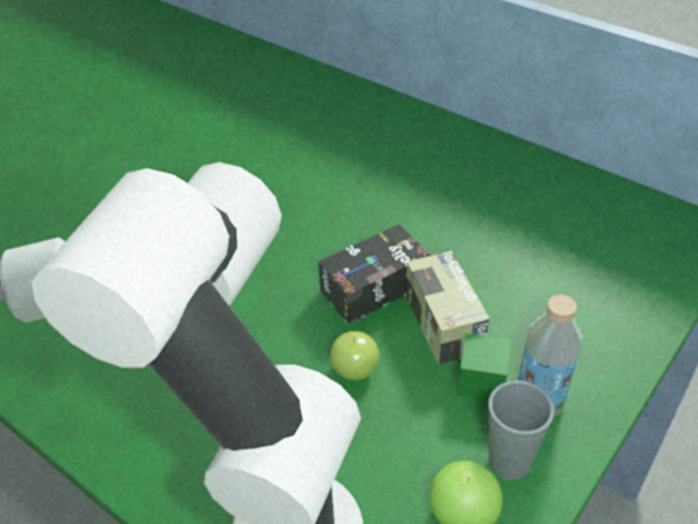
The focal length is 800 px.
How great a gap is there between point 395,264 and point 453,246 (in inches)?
5.84

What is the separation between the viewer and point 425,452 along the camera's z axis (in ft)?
3.200

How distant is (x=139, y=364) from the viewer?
0.627 metres

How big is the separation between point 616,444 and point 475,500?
0.226 m

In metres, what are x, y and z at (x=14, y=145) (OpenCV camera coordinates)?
(-0.607, -0.213, 1.438)

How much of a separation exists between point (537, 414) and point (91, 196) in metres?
0.816

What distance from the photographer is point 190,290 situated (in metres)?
0.624

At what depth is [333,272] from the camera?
110.5cm

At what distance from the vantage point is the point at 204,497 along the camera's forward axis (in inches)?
37.01

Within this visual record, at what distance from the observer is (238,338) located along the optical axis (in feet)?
2.198

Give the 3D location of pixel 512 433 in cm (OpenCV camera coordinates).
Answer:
(17.4, 18.4, 86.5)

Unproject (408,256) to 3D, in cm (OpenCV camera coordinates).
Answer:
(8.3, -0.8, 112.3)

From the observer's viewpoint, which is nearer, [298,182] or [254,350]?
[254,350]

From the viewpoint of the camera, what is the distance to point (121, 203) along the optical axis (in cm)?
61.7

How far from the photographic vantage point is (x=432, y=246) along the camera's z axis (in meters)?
1.225

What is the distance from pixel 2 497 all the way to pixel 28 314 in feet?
4.210

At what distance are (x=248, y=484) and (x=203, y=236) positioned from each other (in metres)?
0.227

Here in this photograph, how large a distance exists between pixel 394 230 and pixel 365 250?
0.056m

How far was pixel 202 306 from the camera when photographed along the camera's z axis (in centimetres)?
64.2
